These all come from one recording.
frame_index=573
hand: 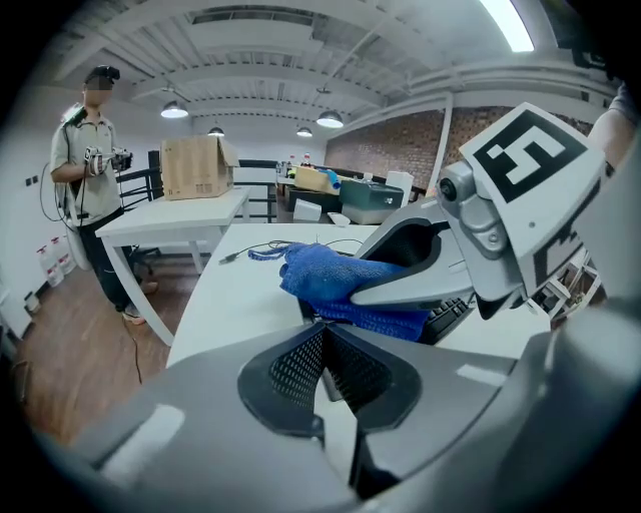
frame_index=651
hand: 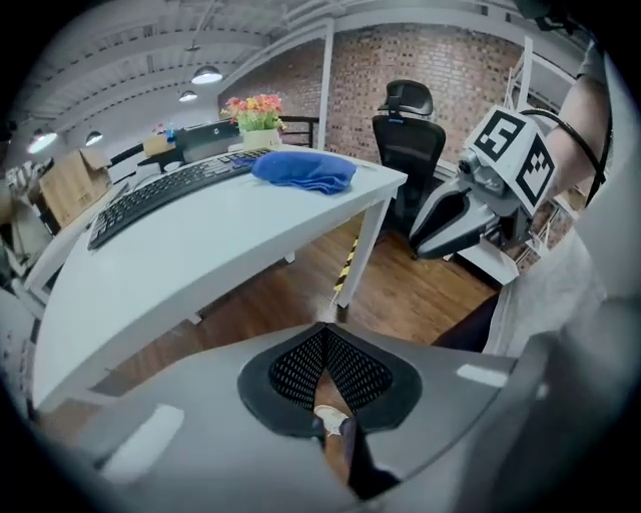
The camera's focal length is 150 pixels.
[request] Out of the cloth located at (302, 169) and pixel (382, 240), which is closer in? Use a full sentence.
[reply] In the comparison between the cloth located at (302, 169) and pixel (382, 240), the closer to the camera is the cloth located at (302, 169).
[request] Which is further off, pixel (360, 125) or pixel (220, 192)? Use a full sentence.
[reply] Of pixel (360, 125) and pixel (220, 192), the one farther from the camera is pixel (360, 125).
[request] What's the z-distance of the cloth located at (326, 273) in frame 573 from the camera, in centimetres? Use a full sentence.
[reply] The cloth located at (326, 273) in frame 573 is at a depth of 12 centimeters.
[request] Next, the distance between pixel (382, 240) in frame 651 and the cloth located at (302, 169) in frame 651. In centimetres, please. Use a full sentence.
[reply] Taking depth into account, pixel (382, 240) in frame 651 and the cloth located at (302, 169) in frame 651 are 124 centimeters apart.
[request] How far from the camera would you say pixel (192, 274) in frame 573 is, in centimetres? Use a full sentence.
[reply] The camera is separated from pixel (192, 274) in frame 573 by 122 centimeters.
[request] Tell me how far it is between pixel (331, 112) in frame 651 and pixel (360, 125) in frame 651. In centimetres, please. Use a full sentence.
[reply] The 3D distance between pixel (331, 112) in frame 651 and pixel (360, 125) in frame 651 comes to 53 centimeters.
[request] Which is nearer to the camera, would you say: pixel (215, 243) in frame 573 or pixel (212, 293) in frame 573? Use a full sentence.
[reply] In the comparison between pixel (215, 243) in frame 573 and pixel (212, 293) in frame 573, the closer to the camera is pixel (212, 293) in frame 573.
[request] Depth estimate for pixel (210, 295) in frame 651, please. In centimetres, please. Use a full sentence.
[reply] From the lens, pixel (210, 295) in frame 651 is about 11 centimeters away.
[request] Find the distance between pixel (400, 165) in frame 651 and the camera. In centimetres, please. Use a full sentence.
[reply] The distance from the camera to pixel (400, 165) in frame 651 is 82 centimeters.
